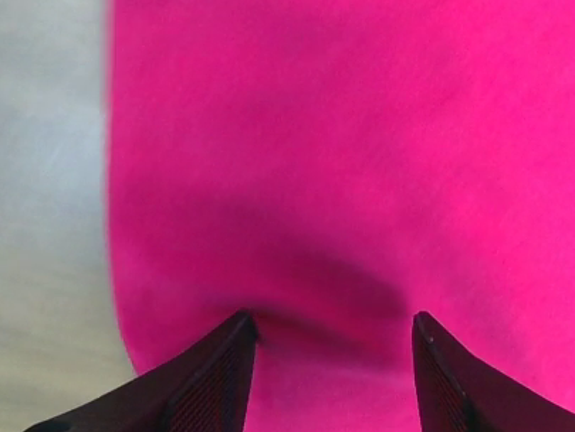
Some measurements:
**Tell me the gap between the fingertips and the pink t-shirt seen at (463, 124). A rough figure will do. Tell me briefly.**
6 centimetres, roughly.

